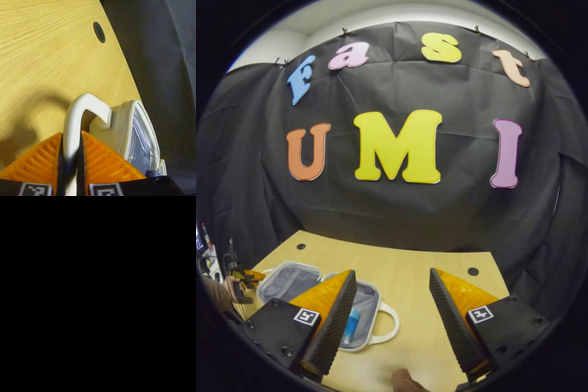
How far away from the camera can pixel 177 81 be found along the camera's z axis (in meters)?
0.526

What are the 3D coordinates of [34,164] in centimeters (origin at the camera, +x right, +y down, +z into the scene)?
(-3.6, 4.7, 10.1)

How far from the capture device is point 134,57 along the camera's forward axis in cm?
50.7

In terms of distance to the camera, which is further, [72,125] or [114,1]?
[114,1]

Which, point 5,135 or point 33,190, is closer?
point 33,190

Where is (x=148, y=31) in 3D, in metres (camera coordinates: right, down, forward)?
(0.140, -0.193, 0.450)

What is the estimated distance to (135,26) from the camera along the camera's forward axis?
448mm

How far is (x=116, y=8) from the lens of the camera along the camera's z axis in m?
0.427

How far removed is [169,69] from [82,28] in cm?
33.4

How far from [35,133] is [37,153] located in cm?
3.9

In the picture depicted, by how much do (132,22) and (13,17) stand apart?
1.248ft

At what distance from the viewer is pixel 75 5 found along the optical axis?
26.9 centimetres

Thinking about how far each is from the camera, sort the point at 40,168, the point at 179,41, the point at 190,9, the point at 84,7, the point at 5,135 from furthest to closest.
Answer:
the point at 179,41, the point at 190,9, the point at 84,7, the point at 5,135, the point at 40,168

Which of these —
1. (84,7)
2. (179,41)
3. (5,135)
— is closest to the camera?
(5,135)

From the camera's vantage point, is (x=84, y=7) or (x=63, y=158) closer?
(x=63, y=158)

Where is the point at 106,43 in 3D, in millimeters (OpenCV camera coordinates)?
(20, -132, 380)

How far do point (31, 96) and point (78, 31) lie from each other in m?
0.156

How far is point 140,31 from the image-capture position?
0.454 metres

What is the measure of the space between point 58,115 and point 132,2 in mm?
392

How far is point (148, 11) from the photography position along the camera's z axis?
41.2cm

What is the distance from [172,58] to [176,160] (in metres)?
0.573

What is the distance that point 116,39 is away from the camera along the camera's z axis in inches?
19.04

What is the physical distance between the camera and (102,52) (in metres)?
0.338
